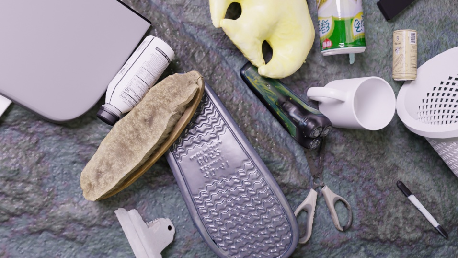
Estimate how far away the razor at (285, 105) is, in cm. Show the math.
Opposite edges: (240, 69), (323, 139)
Physical span across the view ≈ 15.0 cm
Apparent span = √((323 - 240)² + (139 - 69)²) = 109 px
Focal length ≈ 440 px
Depth = focal length · physical span / apparent span = 440 · 15.0 / 109 = 60.6 cm
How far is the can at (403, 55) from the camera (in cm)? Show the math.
Opposite edges: (404, 29), (404, 81)
Physical span across the view ≈ 8.4 cm
Apparent span = 81 - 29 = 52 px
Depth = focal length · physical span / apparent span = 440 · 8.4 / 52 = 71.1 cm
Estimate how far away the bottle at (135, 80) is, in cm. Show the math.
Opposite edges: (165, 41), (103, 121)
Physical span across the view ≈ 12.0 cm
Apparent span = √((165 - 103)² + (121 - 41)²) = 101 px
Depth = focal length · physical span / apparent span = 440 · 12.0 / 101 = 52.3 cm
